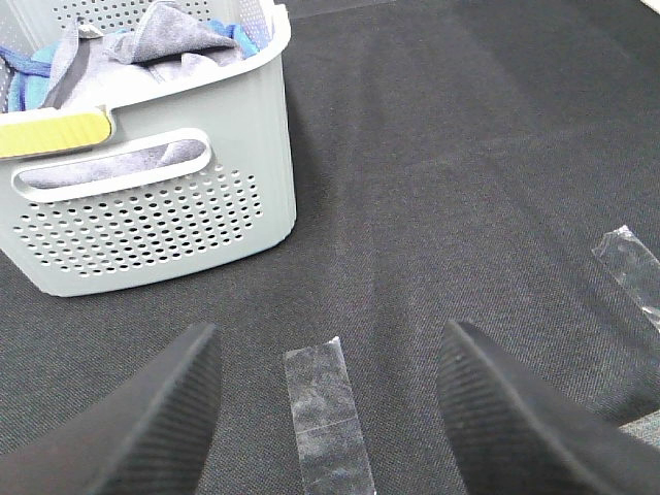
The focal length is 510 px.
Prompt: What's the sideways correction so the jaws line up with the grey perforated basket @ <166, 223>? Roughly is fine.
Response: Left 12 cm

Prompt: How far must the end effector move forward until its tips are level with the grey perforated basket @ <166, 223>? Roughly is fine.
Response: Roughly 25 cm

